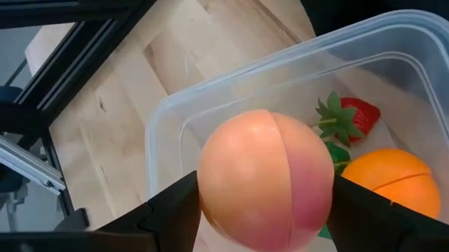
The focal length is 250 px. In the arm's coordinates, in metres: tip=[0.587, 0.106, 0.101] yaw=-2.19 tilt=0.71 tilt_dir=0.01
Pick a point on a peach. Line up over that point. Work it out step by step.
Peach: pixel (265, 182)
Going straight down, the gripper lands at: (266, 180)
Error right in the image ≈ 0.011 m
Error up in the image ≈ -0.002 m
Image right, in the arm's axes = (cos(yaw), sin(yaw)) = (cos(-2.19), sin(-2.19)) = (-0.580, -0.814)
Image up, in the arm's axes = (-sin(yaw), cos(yaw)) = (0.814, -0.580)
Move = error right × image right + error up × image up = 0.011 × (-0.580, -0.814) + (-0.002) × (0.814, -0.580) = (-0.008, -0.008) m
Target = tip + move = (0.587, 0.106) + (-0.008, -0.008) = (0.579, 0.098) m
Length of the move = √((-0.008)² + (-0.008)²) = 0.011 m
Lined up already (within 0.02 m)? 0.011 < 0.02, so yes
